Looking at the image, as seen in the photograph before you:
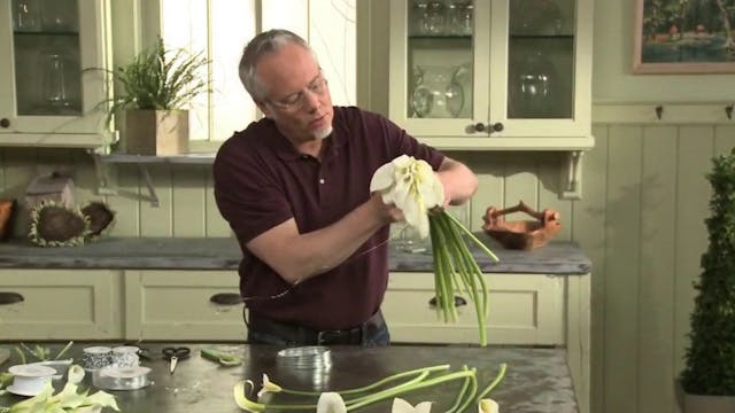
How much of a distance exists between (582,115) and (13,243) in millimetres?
2123

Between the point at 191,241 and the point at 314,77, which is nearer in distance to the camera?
the point at 314,77

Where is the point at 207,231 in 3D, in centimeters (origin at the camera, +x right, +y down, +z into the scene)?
(-62, 10, 392)

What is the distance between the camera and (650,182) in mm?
3793

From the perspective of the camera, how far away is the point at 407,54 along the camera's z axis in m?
3.56

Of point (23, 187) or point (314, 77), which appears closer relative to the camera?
point (314, 77)

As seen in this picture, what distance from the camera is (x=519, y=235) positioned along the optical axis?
3.50 metres

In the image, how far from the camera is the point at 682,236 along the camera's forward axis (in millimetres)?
3805

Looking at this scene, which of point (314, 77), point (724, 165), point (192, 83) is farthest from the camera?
point (192, 83)

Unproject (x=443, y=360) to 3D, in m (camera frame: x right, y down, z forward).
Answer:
(0.15, 0.31, 2.04)

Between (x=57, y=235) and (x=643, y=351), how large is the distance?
222 cm

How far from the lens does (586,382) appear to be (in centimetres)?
341

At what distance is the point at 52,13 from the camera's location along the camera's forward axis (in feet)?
12.1

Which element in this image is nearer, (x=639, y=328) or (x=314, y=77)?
(x=314, y=77)

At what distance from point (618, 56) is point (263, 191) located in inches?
76.8

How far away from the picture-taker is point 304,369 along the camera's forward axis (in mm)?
1968

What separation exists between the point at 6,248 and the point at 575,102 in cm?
209

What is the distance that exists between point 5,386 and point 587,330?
202 centimetres

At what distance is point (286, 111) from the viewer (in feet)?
7.48

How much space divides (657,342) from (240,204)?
2.18m

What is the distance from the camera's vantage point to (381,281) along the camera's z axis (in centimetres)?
241

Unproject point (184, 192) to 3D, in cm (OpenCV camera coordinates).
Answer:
(-71, -6, 391)

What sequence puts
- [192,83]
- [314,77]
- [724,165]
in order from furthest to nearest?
[192,83] → [724,165] → [314,77]
